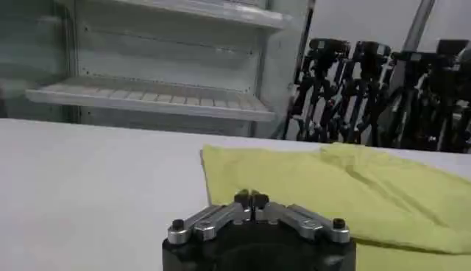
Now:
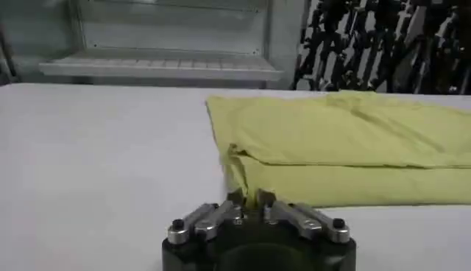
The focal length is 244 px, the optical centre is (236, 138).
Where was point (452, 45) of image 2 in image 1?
[431, 98]
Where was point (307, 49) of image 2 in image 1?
[298, 91]
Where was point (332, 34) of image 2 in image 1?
[321, 81]
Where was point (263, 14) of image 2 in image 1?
[257, 55]
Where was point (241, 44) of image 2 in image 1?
[233, 82]
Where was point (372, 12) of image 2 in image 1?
[359, 63]
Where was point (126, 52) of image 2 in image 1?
[119, 82]
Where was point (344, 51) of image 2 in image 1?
[332, 98]
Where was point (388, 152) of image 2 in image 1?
[385, 221]
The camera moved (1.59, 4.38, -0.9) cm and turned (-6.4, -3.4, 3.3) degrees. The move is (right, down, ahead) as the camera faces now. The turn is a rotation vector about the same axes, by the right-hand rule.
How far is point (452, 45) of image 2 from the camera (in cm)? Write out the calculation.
In image 1: (431, 98)
Lens distortion: small
Without the rotation = (431, 98) rotated by (6.4, 3.4, -3.3) degrees = (458, 54)
Shift in y = 54 - 45 = 9 px, too small to triangulate
Depth: about 118.9 cm
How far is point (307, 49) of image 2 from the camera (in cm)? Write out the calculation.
In image 1: (298, 91)
Lens distortion: small
Without the rotation = (298, 91) rotated by (6.4, 3.4, -3.3) degrees = (312, 57)
Shift in y = 57 - 49 = 8 px, too small to triangulate
Depth: about 119.8 cm
